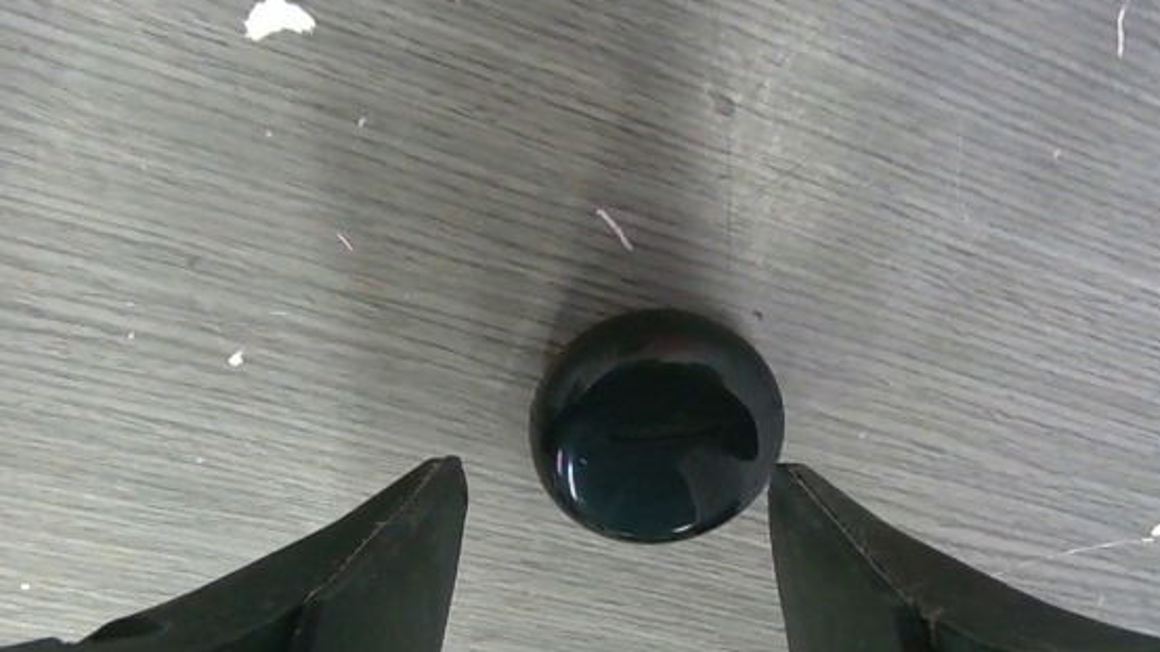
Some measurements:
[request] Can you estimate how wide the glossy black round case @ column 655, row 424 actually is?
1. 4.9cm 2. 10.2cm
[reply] 1
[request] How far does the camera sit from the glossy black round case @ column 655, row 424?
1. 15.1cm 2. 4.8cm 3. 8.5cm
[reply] 1
